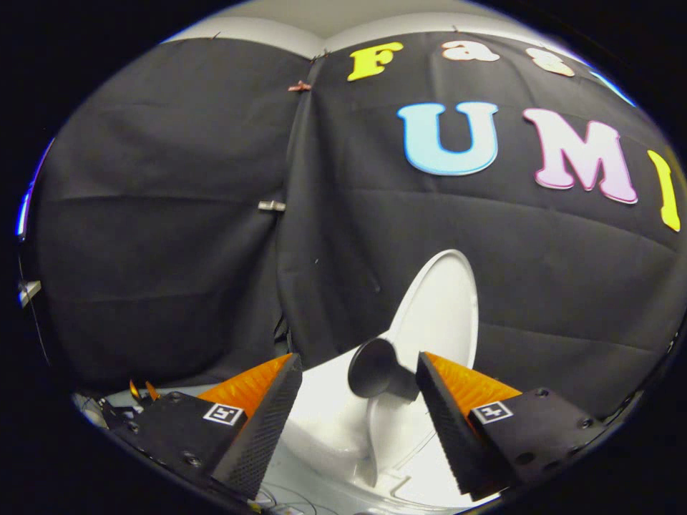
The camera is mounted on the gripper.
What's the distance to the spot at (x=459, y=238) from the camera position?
Approximately 62.1 centimetres.
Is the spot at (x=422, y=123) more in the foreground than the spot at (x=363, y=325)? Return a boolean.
True
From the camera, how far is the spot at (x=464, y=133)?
Approximately 54.9 centimetres.
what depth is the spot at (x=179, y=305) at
Approximately 69.5 centimetres.
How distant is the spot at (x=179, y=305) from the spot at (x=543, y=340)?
Approximately 122.2 centimetres.
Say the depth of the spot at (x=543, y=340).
Approximately 45.8 centimetres.
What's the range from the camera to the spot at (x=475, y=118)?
Approximately 51.2 centimetres.
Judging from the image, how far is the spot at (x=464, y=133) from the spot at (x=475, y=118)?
Approximately 8.1 centimetres.
